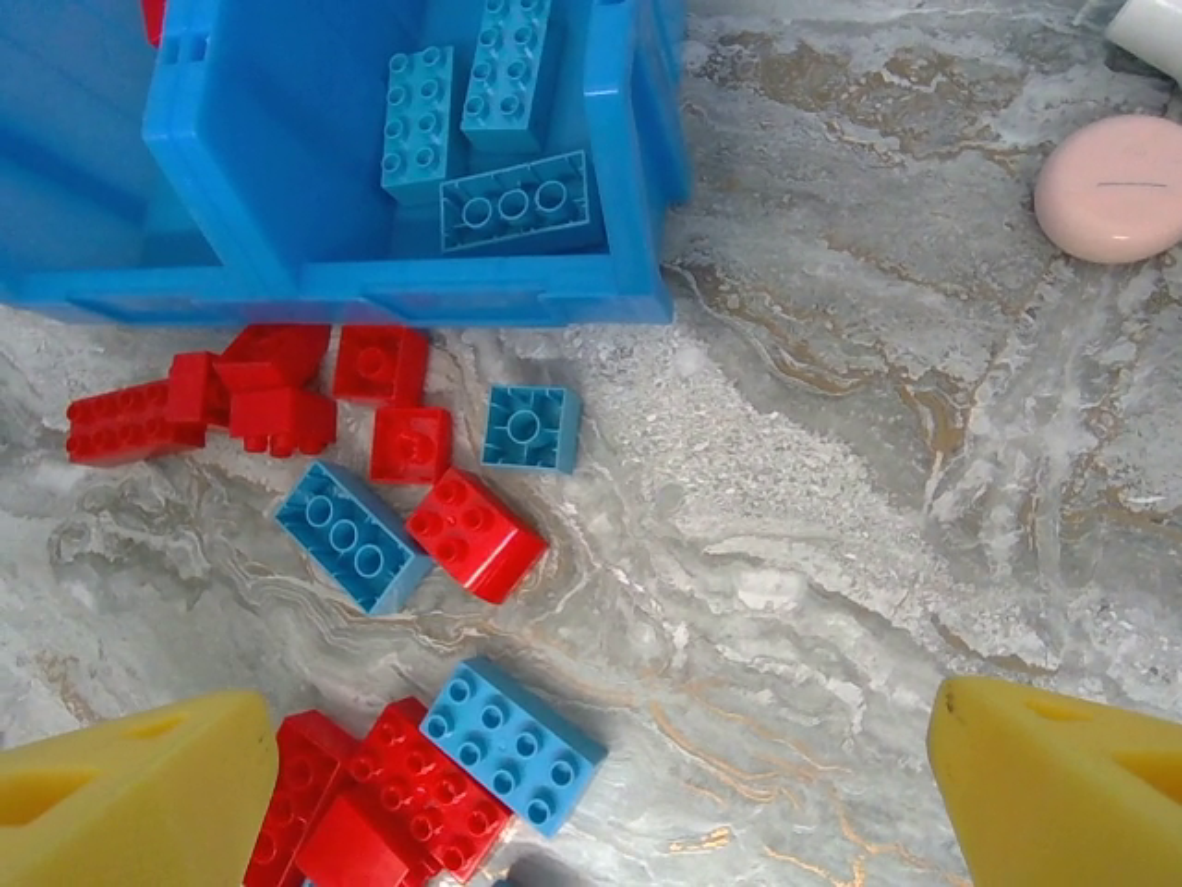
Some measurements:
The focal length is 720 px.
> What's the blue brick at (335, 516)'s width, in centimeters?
3.5cm
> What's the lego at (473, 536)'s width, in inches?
1.3in
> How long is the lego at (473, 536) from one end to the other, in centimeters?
5.0cm
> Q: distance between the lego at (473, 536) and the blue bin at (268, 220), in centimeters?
13.8cm
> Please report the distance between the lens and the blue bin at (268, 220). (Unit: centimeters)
25.8cm
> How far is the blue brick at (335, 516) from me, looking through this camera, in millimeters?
295mm
